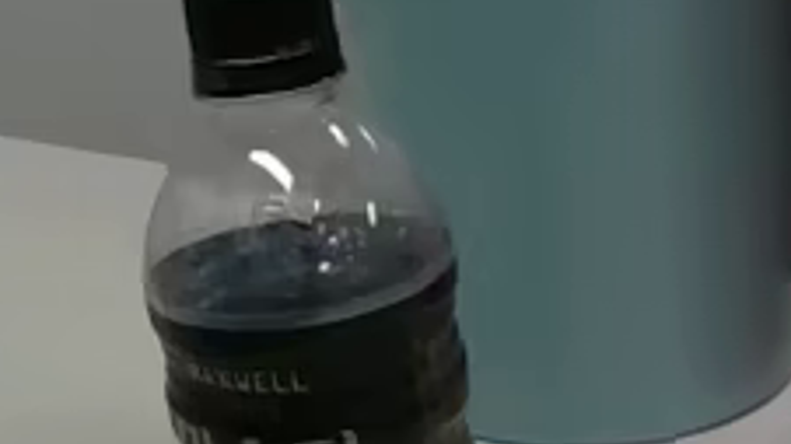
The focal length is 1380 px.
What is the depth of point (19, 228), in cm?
76.3
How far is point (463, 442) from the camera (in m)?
0.311
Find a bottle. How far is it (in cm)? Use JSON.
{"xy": [302, 312], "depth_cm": 27.4}
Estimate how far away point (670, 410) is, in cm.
44.6
